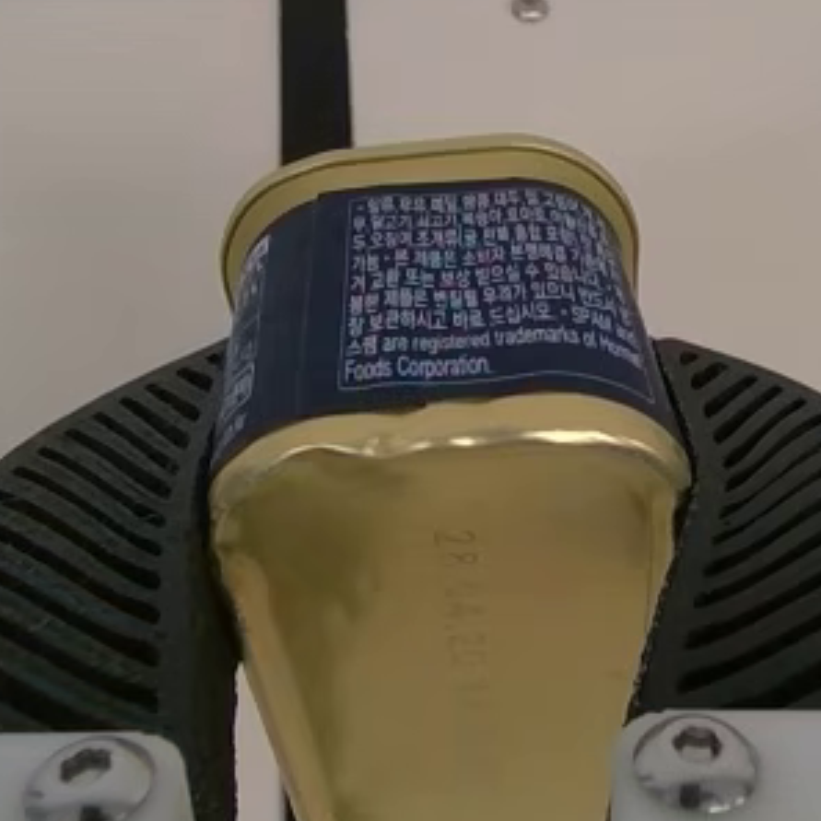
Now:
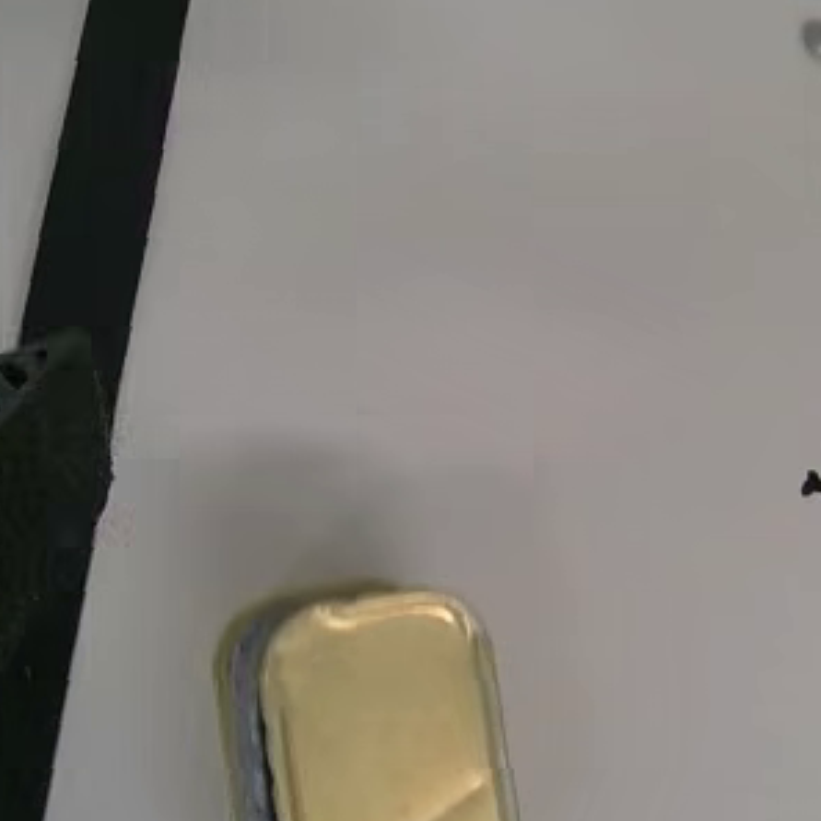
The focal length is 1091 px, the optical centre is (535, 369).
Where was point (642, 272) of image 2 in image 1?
[779, 217]
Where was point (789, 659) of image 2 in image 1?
out of view
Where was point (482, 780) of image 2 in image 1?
hidden
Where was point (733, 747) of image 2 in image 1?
out of view
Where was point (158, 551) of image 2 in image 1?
hidden
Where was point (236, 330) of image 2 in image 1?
hidden
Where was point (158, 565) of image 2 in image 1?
hidden
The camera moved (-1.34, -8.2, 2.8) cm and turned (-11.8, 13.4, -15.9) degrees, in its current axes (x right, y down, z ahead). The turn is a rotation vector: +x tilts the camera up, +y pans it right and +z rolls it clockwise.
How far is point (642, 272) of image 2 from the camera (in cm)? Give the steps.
In image 1: (779, 217)
Lens distortion: small
Without the rotation = (779, 217) rotated by (11.8, -13.4, 15.9) degrees = (591, 28)
Disparity in y = 28 - 272 = -244 px
Pixels from centre = 28 - 369 = -341 px
Depth = (focal length * move down - pixels from centre * move ahead) / disparity = (1091 * (-8.2) - (-341) * 2.8) / (-244) = (-8946.2 - (-954.8)) / (-244) = -7991.4 / (-244) = 32.8 cm
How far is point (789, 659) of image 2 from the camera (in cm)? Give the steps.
In image 1: out of view, so can't triangulate
Depth by eye: about 31.6 cm
